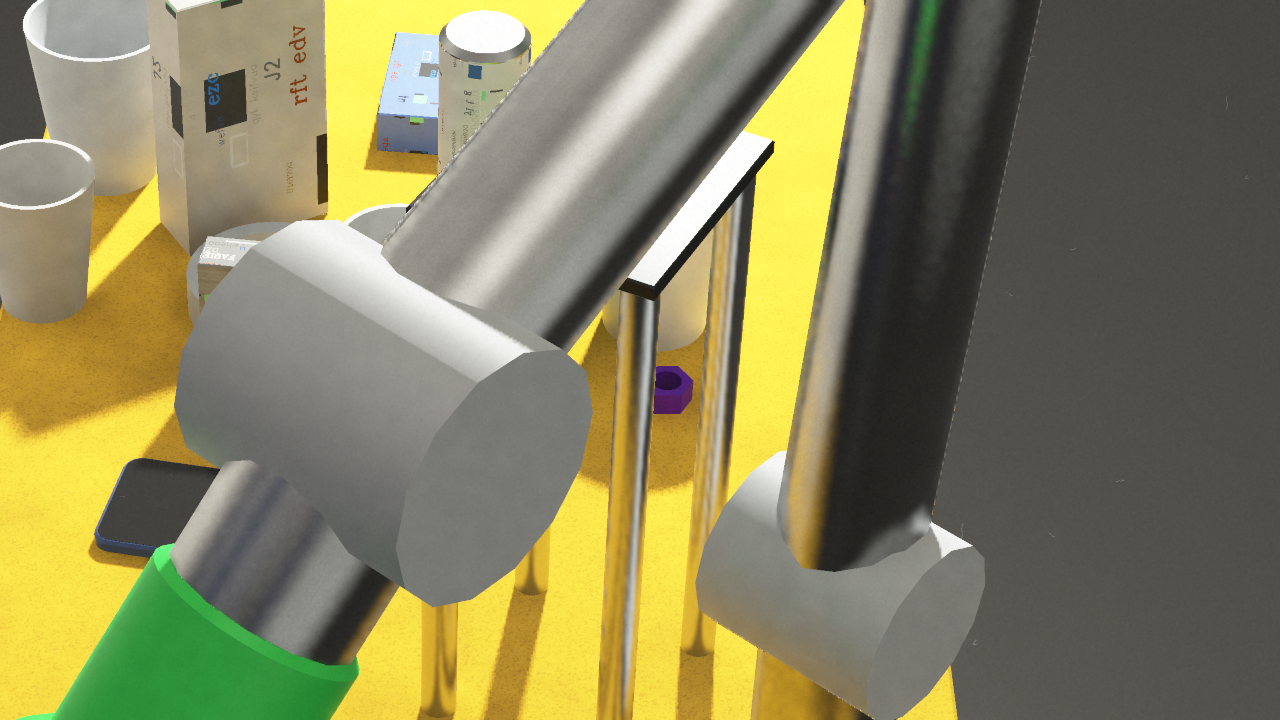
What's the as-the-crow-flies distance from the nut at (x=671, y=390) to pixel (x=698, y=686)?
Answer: ~0.22 m
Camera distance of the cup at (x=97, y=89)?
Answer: ~1.76 m
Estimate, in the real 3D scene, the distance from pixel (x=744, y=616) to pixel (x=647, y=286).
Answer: ~0.14 m
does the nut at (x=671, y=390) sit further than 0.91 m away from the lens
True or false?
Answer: true
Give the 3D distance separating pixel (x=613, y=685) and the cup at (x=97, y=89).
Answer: ~0.55 m
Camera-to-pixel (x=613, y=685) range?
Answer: ~1.42 m
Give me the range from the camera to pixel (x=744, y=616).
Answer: ~1.27 m
